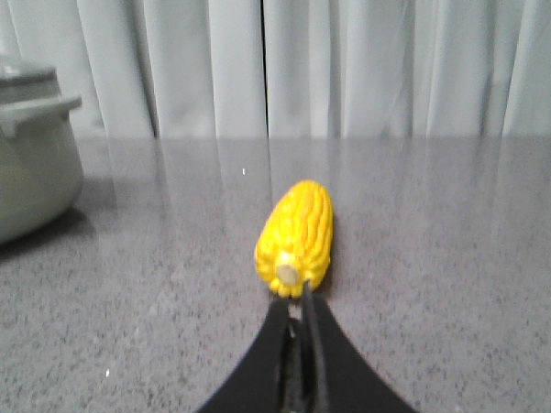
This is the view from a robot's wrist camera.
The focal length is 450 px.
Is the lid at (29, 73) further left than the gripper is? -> Yes.
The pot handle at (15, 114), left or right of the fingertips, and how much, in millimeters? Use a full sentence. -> Seen from the wrist camera, the pot handle at (15, 114) is offset from the fingertips by 213 mm left.
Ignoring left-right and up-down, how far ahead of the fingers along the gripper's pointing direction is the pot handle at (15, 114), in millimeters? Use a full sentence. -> The gripper's remaining advance to be level with the pot handle at (15, 114) is 248 mm.
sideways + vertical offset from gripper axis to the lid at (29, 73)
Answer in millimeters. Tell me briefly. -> You'd move 220 mm left and 44 mm up.
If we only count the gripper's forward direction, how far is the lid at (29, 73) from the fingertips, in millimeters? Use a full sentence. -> Ignoring sideways offset, the lid at (29, 73) is ahead of the fingertips along the gripper's pointing direction by 292 mm.
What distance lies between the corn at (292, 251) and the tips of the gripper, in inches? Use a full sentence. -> Measured from the fingertips, the corn at (292, 251) is 6.7 in away.
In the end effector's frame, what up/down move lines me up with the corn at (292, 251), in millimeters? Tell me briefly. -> Go 55 mm down.
